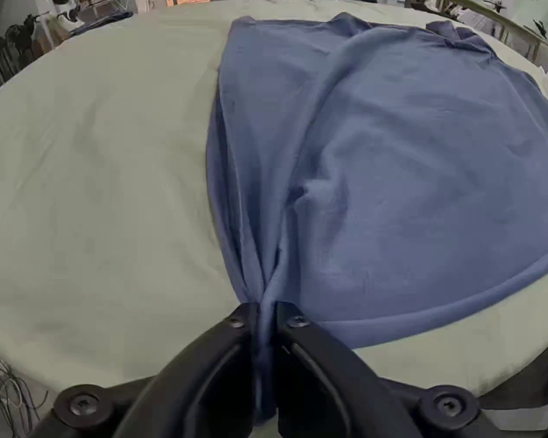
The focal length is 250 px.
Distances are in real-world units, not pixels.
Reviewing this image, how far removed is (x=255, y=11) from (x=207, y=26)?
0.588 ft

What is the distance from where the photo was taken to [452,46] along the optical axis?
1.100 ft

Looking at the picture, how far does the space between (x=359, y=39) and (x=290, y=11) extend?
282mm

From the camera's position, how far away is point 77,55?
0.35 m

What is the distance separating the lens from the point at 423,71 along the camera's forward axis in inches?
11.21

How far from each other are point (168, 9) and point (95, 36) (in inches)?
11.65

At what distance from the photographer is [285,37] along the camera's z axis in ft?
0.94

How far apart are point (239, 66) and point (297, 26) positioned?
0.18m

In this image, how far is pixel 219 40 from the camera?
30.1 cm

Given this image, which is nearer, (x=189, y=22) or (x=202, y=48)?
(x=202, y=48)

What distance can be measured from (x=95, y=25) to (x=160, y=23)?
0.47 metres

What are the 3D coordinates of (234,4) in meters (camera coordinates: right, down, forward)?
(-0.113, -0.642, 0.551)

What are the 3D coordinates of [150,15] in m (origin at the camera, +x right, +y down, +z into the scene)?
(-0.408, -0.668, 0.560)

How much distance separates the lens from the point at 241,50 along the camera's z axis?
260 millimetres

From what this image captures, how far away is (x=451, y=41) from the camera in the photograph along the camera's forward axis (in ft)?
1.10

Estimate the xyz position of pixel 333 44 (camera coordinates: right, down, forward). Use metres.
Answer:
(0.088, -0.245, 0.286)

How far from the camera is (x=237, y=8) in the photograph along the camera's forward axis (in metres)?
0.49

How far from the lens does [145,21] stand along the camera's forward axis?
48.5cm

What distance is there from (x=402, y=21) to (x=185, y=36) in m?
0.57
